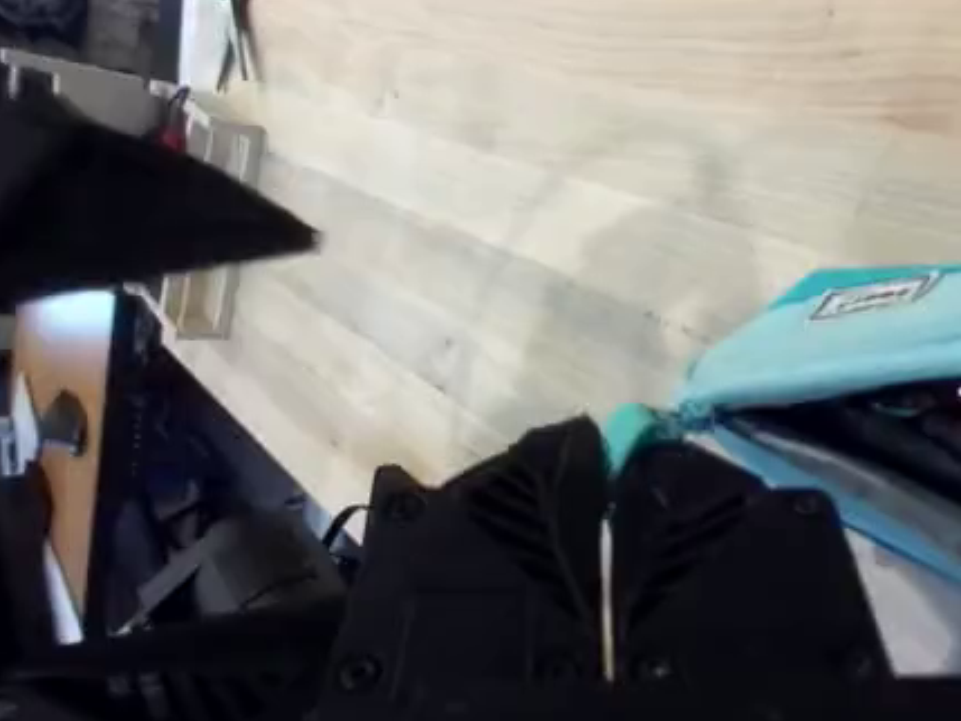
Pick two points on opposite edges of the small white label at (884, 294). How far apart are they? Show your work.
True size ≈ 3.0 cm
Edges: (816, 307), (933, 285)
Apparent size = sqrt((933 - 816)^2 + (307 - 285)^2) = 119 px
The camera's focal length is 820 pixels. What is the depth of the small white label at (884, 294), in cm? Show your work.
Distance = focal length * true size / apparent size = 820 * 3.0 / 119 = 20.7 cm
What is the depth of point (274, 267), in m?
0.627
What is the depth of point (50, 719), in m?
0.188
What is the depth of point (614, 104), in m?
0.368
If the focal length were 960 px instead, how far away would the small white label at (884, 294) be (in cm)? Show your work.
Distance = focal length * true size / apparent size = 960 * 3.0 / 119 = 24.2 cm
